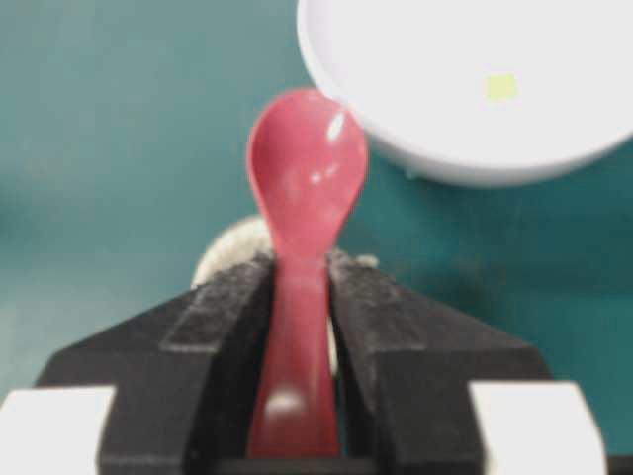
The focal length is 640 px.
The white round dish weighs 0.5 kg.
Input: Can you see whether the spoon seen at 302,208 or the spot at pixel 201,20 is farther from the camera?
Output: The spot at pixel 201,20 is farther.
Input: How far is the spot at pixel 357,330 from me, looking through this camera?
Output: Estimated at 3.9 inches.
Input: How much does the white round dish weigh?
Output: 0.5 kg
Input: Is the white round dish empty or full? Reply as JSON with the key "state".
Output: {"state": "empty"}
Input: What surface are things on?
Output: A flat teal-green surface.
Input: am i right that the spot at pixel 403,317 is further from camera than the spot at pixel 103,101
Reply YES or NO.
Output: NO.
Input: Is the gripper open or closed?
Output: The gripper is closed around the red spoon-like object.
